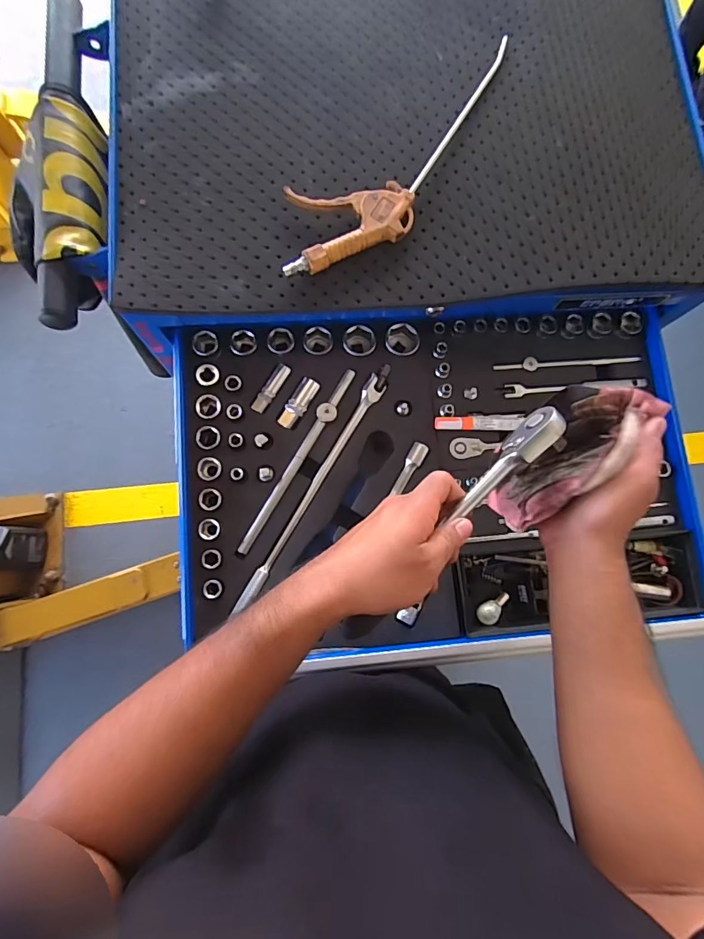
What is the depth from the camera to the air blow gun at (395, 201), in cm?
50.5
